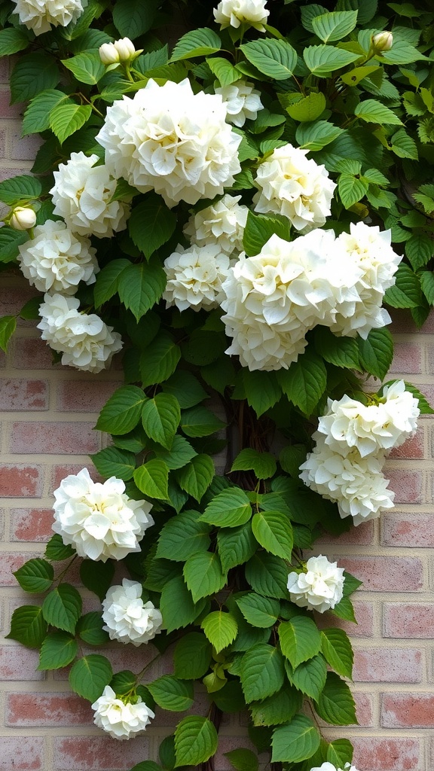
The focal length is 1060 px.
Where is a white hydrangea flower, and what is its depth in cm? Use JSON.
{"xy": [171, 141], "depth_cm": 195.5}
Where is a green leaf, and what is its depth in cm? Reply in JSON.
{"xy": [151, 224], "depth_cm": 208.4}
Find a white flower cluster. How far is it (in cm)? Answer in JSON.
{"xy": [305, 294], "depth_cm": 192.5}
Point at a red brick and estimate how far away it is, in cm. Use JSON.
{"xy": [53, 438], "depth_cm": 227.2}
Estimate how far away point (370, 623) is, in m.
2.265
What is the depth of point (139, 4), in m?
2.232
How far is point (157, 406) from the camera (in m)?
2.151
